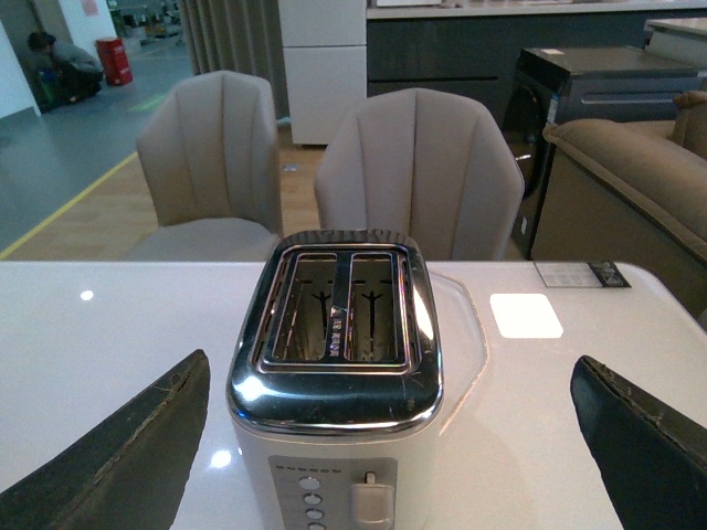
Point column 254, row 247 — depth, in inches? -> 50.8 in
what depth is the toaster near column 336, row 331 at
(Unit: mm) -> 334 mm
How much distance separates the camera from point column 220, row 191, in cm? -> 144.9 cm
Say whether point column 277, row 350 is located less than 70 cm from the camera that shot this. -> yes
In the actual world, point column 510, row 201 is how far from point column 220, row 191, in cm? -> 91.7 cm
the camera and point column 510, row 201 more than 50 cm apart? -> yes
